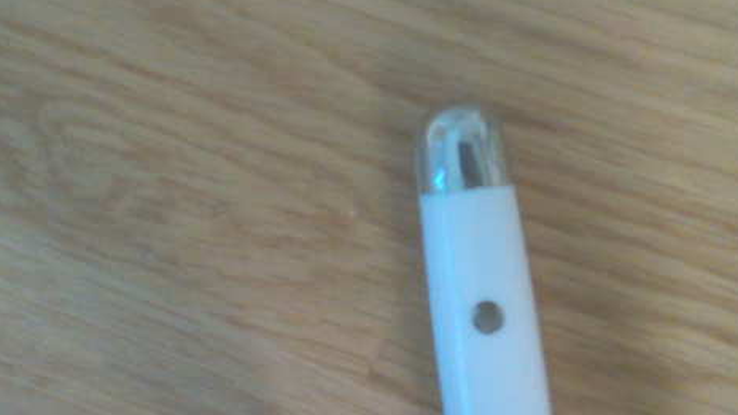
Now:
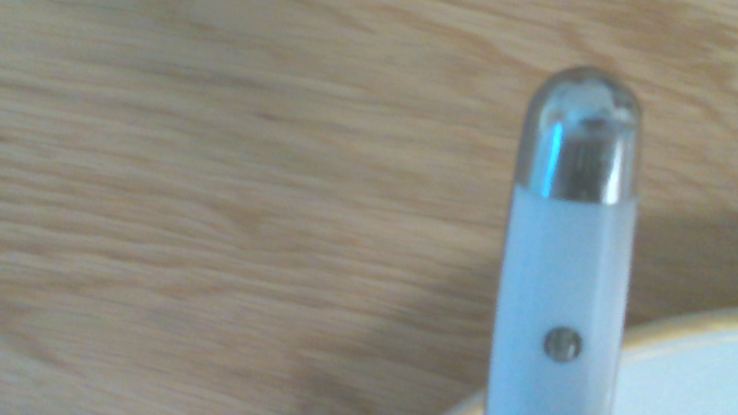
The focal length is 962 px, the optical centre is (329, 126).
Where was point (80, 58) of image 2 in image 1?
[684, 13]
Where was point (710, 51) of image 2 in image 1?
out of view
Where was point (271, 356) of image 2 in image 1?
out of view
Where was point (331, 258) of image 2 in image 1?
out of view
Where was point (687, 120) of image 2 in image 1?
out of view
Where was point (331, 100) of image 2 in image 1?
out of view
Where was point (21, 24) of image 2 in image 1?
out of view
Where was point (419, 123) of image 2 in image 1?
out of view
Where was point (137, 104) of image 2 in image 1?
out of view
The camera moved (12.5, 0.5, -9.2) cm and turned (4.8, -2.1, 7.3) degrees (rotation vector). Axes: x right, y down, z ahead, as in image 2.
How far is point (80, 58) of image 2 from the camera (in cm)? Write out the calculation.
Same point in image 1: (684, 13)
Lens distortion: small
With the camera's turn undone = (684, 13) rotated by (-4.8, 2.1, -7.3) degrees = (709, 46)
Shift in x = 709 - 80 = 629 px
Pixels from centre = 709 - 329 = 380 px
Depth = (focal length * move right - pixels from centre * move ahead) / shift = (962 * 12.5 - 380 * (-9.2)) / 629 = (12025 - (-3496)) / 629 = 15521 / 629 = 24.7 cm
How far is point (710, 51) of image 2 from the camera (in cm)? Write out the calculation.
Same point in image 1: out of view, so can't triangulate
Depth by eye ≈ 23.7 cm
